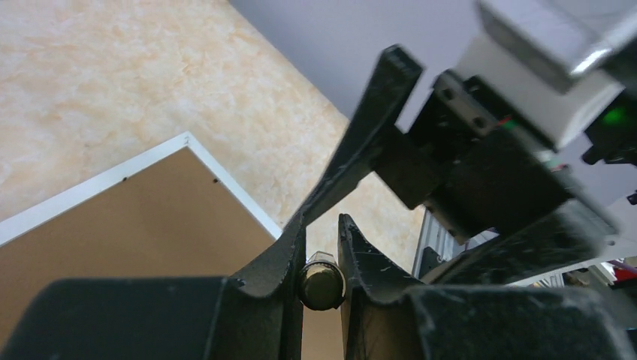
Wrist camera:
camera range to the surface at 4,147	0.322 meters
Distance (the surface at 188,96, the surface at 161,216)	0.215 meters
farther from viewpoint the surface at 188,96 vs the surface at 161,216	the surface at 188,96
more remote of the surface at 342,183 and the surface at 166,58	the surface at 166,58
